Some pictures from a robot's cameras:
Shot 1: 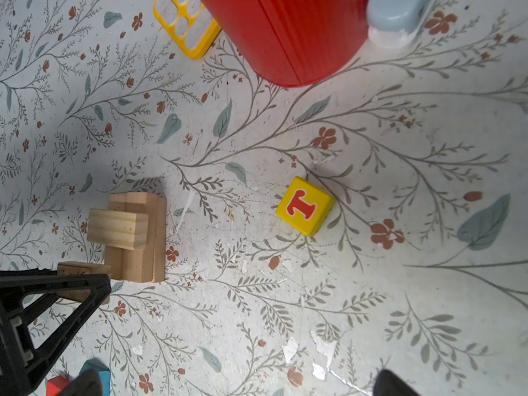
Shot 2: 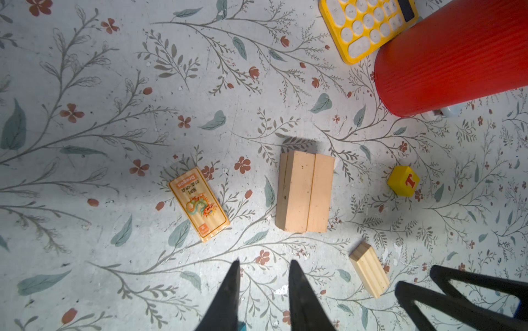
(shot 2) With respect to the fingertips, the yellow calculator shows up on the right side of the frame.
